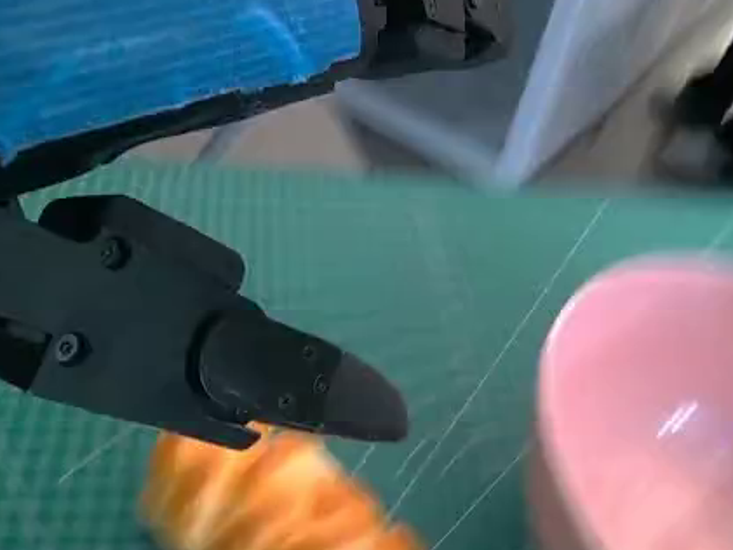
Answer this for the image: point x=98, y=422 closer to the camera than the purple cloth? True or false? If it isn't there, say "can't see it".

can't see it

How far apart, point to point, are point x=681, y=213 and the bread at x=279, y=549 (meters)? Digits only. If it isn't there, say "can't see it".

0.408

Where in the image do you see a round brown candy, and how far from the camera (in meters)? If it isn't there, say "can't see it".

can't see it

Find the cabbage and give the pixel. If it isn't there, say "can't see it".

can't see it

